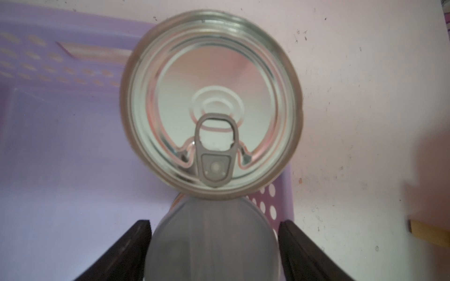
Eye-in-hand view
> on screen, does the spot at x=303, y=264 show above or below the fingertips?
In the image, the spot at x=303, y=264 is below the fingertips.
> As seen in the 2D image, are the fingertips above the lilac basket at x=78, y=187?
No.
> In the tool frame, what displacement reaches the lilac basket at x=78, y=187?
You'd move 13.8 cm left, 2.1 cm down and 5.6 cm forward.
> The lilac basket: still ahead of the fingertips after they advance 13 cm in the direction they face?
no
